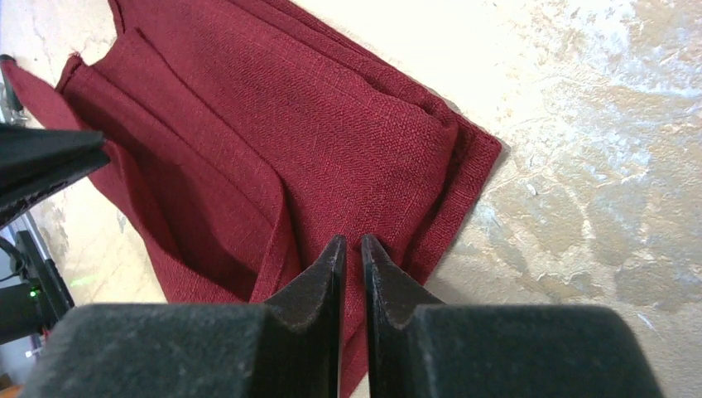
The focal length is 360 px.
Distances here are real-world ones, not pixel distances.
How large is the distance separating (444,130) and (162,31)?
7.61 inches

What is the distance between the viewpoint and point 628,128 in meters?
0.100

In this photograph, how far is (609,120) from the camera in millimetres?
103

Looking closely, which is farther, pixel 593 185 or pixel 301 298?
pixel 593 185

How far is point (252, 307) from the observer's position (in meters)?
0.036

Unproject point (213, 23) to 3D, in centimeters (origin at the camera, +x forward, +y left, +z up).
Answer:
(18.4, 7.4, 9.3)

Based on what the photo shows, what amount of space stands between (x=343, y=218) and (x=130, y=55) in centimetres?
20.2

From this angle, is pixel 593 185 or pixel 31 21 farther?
pixel 31 21

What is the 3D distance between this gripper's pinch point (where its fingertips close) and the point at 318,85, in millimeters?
67

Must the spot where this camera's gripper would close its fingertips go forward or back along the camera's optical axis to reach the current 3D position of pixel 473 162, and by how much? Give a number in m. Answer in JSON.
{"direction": "back", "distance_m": 0.025}

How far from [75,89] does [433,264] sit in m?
0.318

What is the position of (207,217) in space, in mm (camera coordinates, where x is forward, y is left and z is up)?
(212, 89, -7)

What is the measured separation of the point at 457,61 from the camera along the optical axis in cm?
12.5

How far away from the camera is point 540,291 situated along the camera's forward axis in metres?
0.120

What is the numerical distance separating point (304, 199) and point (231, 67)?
78mm

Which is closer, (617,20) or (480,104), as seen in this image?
(617,20)

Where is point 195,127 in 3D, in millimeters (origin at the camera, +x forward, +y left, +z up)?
(208, 94, 45)

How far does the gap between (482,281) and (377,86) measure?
83 millimetres

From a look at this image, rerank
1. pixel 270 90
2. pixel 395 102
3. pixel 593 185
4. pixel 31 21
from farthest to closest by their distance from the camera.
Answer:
1. pixel 31 21
2. pixel 270 90
3. pixel 395 102
4. pixel 593 185

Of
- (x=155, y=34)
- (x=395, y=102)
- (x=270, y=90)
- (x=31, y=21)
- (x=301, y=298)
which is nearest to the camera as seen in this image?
(x=301, y=298)

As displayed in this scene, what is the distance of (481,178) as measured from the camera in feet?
0.408

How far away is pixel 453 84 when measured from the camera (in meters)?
0.127

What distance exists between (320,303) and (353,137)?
83mm

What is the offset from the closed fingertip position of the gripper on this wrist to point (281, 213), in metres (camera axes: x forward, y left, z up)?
(0.023, 0.035, 0.011)

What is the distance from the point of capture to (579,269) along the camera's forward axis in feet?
0.368

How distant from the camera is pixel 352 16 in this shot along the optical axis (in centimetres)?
14.7

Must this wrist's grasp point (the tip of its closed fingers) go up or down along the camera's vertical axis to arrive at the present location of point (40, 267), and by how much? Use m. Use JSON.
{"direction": "down", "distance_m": 0.061}
